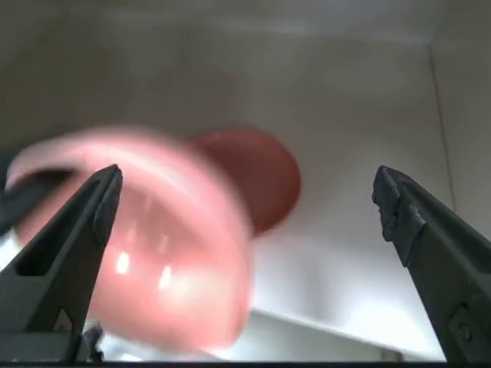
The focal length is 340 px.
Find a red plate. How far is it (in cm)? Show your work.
Location: (265, 175)
Opposite edges: (232, 183), (284, 146)
Size in pixels = sqrt((284 - 232)^2 + (183 - 146)^2) = 64 px
True size ≈ 7.3 cm
Distance from the camera = focal length * true size / size in pixels = 340 * 7.3 / 64 = 38.8 cm
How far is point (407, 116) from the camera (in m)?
0.397
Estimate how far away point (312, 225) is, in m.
0.333
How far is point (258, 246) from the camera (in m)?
0.327
